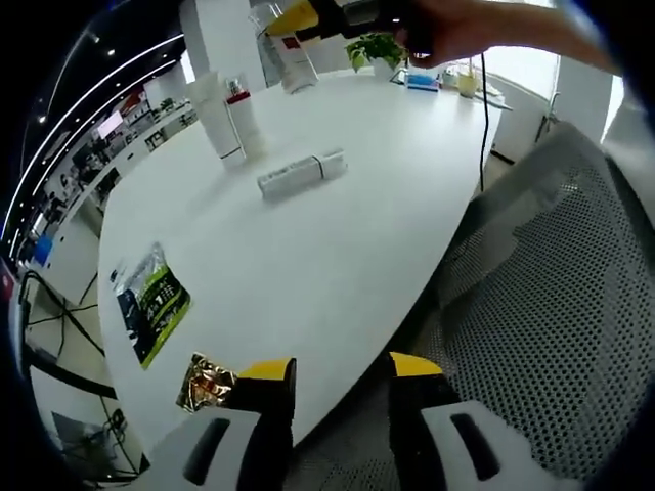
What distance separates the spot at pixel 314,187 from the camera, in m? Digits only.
0.267

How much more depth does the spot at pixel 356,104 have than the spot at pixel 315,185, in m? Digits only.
0.208

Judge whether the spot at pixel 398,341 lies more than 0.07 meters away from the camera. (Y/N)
Y

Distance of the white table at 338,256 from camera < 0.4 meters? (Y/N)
Y

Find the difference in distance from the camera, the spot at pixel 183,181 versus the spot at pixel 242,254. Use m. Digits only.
0.126

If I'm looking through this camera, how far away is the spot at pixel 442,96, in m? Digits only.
0.572

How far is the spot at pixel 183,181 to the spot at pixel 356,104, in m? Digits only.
0.470

